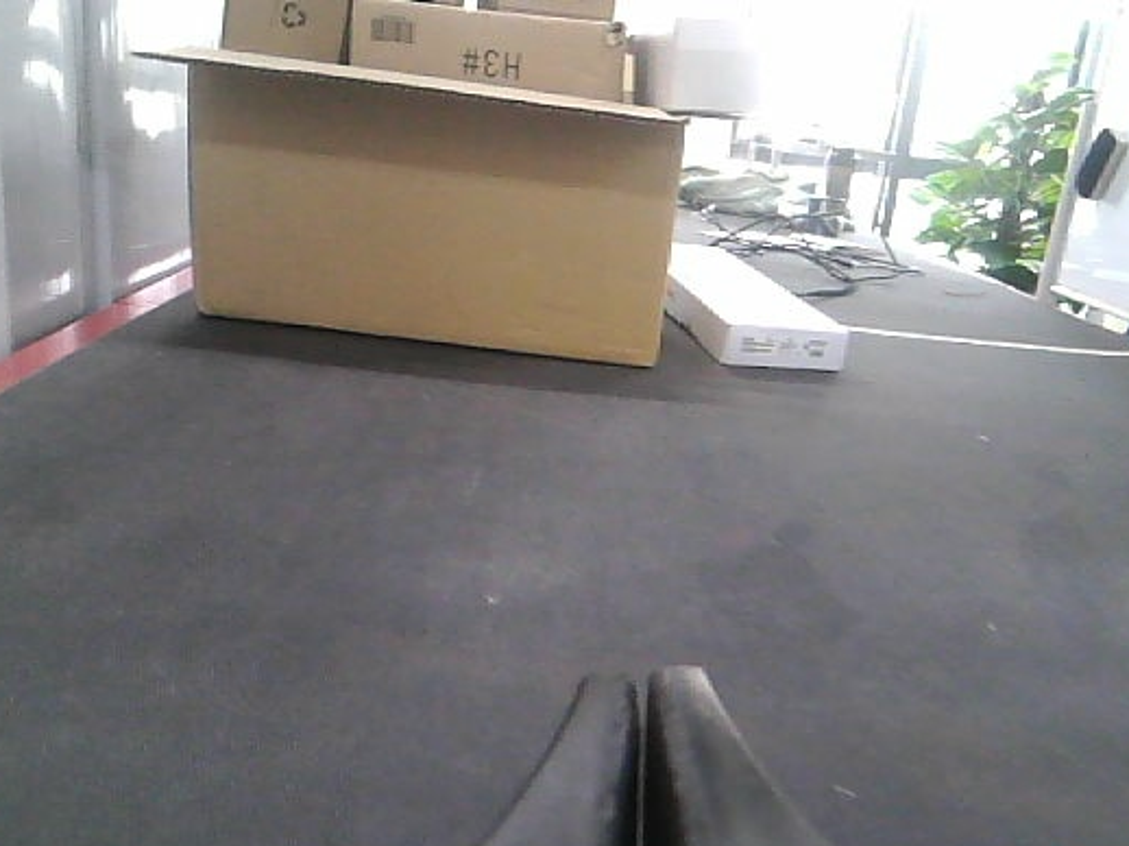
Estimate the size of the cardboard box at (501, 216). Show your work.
Actual span ≈ 43.7 cm
Endpoints: (193, 179), (669, 237)
Span in pixels = √((669 - 193)² + (237 - 179)²) = 480 px
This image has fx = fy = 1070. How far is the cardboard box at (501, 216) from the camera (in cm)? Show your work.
Depth = focal length · actual span / span in pixels = 1070 · 43.7 / 480 = 97.4 cm
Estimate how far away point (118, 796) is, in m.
0.383
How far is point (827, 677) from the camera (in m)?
0.523
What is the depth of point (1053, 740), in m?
0.493
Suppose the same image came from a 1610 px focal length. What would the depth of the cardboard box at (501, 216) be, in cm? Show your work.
Depth = focal length · actual span / span in pixels = 1610 · 43.7 / 480 = 146.6 cm
